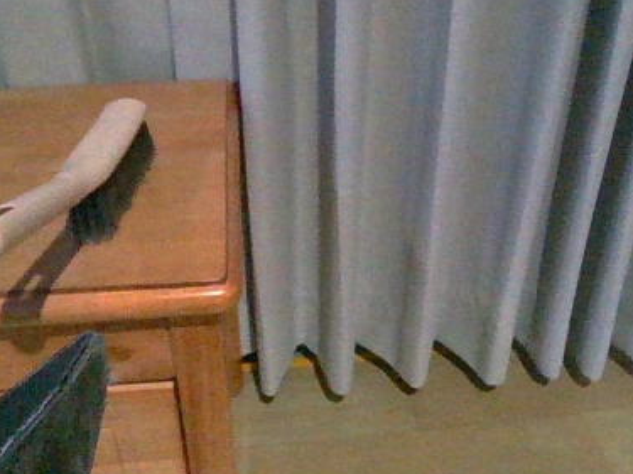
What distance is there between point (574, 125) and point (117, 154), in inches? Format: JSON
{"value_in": 24.7}
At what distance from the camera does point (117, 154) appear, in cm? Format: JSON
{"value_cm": 51.4}
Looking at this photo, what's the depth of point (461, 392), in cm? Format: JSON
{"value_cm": 112.8}
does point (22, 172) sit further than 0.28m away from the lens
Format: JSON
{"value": true}
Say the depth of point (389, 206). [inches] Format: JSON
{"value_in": 38.5}
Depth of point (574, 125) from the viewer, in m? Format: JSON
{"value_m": 0.887}
